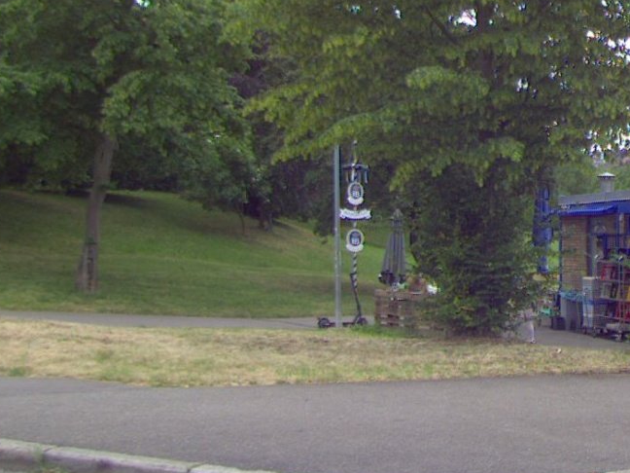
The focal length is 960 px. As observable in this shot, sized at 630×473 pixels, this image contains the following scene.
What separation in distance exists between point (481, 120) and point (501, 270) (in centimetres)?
191

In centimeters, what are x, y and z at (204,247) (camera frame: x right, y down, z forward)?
(-375, 40, 3604)

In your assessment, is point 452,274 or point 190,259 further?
point 190,259

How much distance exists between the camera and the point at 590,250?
20827 millimetres

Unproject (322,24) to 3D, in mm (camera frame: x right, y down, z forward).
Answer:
(128, -2509, 12161)

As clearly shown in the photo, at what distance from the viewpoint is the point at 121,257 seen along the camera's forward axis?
3011 centimetres

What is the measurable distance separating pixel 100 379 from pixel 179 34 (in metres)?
13.2

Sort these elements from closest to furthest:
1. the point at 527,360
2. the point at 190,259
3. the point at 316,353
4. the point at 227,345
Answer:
1. the point at 527,360
2. the point at 316,353
3. the point at 227,345
4. the point at 190,259

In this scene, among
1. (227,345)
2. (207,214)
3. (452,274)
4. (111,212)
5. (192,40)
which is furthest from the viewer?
(207,214)

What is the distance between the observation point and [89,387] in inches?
332

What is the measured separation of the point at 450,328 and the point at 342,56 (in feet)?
12.4

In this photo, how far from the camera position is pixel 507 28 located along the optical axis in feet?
35.8

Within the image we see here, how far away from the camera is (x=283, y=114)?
14064 millimetres

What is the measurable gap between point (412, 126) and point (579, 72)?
219cm

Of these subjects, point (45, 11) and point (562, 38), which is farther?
point (45, 11)

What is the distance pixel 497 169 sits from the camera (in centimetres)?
1177

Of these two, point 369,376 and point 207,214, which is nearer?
point 369,376

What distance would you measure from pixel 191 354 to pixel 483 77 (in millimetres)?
5286

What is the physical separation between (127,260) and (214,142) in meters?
11.0

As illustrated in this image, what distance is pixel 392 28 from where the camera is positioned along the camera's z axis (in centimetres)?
1275

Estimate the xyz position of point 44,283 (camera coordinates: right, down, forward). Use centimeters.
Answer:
(-574, 100, 2295)

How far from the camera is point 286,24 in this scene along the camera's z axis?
13757 mm

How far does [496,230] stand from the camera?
41.7 ft
